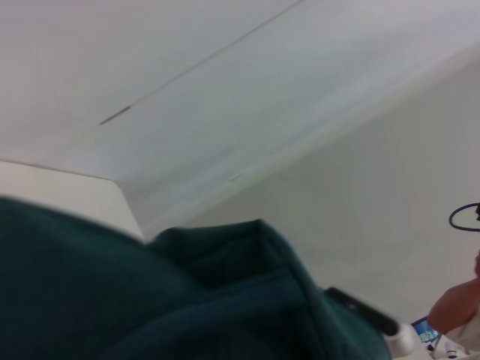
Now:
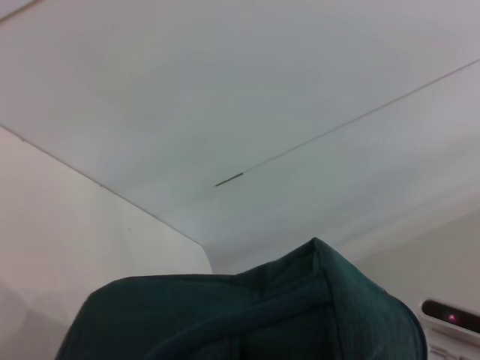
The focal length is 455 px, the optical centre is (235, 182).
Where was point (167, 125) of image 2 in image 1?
out of view
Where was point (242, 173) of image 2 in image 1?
[129, 106]
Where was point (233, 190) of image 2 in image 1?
[126, 125]
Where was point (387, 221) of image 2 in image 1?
[320, 122]
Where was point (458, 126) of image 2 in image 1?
[381, 21]
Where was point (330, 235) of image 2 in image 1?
[261, 145]
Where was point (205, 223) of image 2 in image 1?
[106, 161]
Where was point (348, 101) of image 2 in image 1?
[239, 11]
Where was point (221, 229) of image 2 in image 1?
[130, 162]
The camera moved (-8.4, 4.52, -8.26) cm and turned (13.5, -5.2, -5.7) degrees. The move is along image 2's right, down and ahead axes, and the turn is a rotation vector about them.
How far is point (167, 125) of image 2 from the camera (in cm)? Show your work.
Same point in image 1: out of view, so can't triangulate
Depth ≈ 48.6 cm
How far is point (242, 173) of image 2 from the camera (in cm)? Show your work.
Same point in image 1: (129, 106)
Lens distortion: small
Corrected for the turn = (129, 106) rotated by (-13.5, 5.2, 5.7) degrees = (176, 206)
Parallax in x = 176 − 242 = -66 px
Pixels from centre = 176 − 235 = -59 px
Depth = (focal length × move right − pixels from centre × move ahead) ÷ parallax = (455 × (-8.4) − (-59) × (-8.26)) ÷ (-66) = (-3822 − 487.34) ÷ (-66) = -4309.34 ÷ (-66) = 65.3 cm
